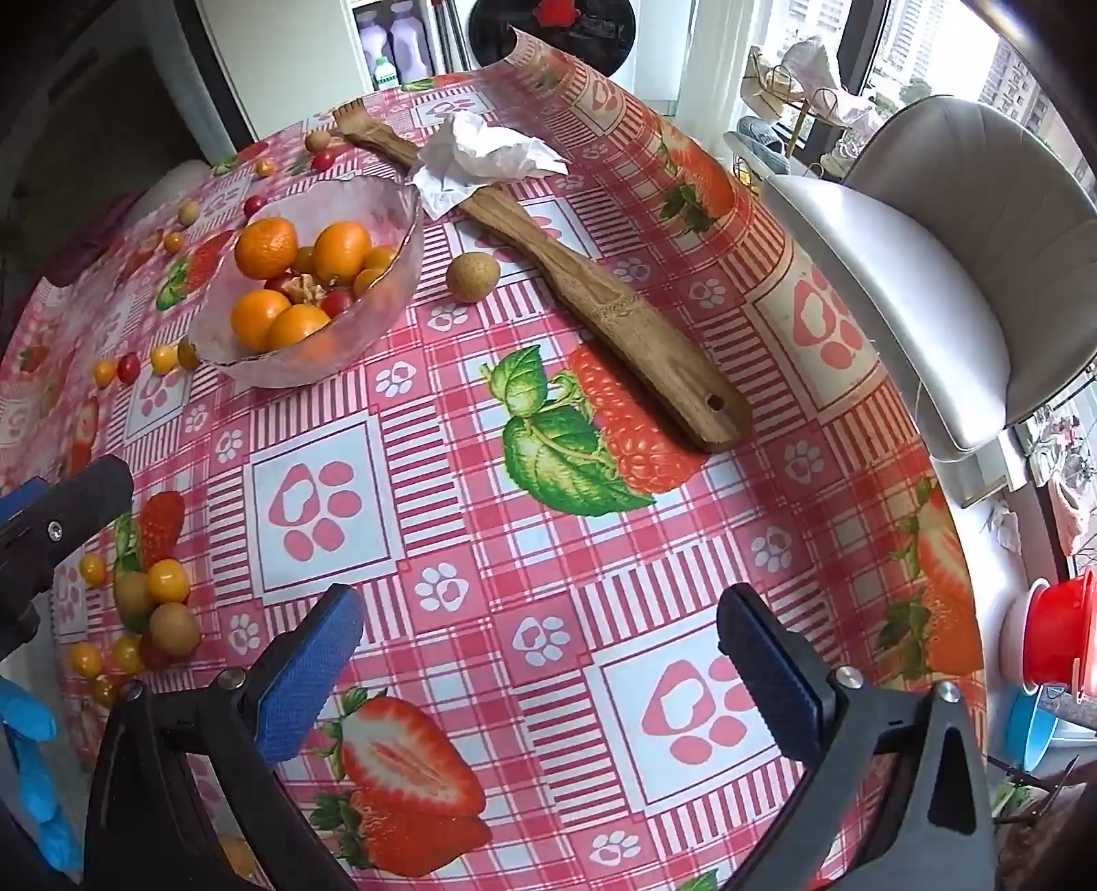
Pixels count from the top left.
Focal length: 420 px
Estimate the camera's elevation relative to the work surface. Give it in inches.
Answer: 5.9 in
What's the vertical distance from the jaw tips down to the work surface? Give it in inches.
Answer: 0.7 in
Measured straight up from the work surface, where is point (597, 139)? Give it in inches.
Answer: 0.8 in
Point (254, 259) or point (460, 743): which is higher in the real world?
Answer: Point (254, 259)
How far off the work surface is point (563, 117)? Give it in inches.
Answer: 0.7 in
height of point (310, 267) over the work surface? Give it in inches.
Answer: 1.2 in
